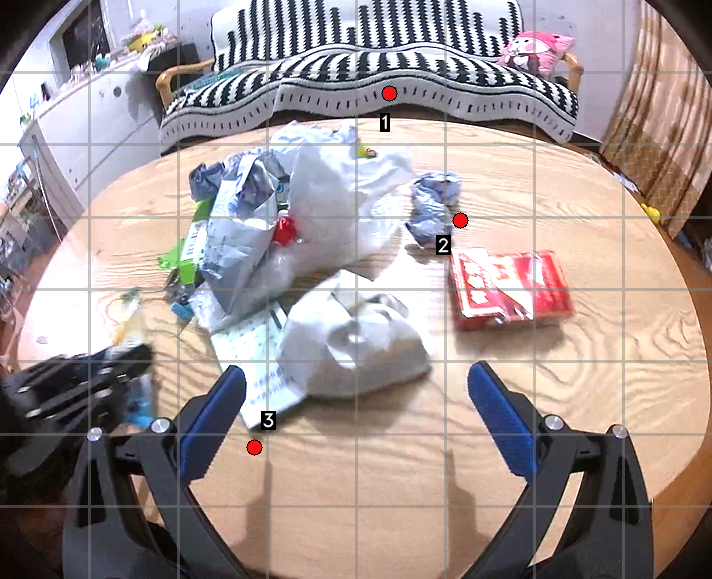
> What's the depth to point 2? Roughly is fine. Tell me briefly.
It's roughly 23cm from the lens.
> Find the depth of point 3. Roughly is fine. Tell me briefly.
About 14cm.
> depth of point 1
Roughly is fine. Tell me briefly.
It's 68cm away.
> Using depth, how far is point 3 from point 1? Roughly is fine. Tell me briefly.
Roughly 91cm.
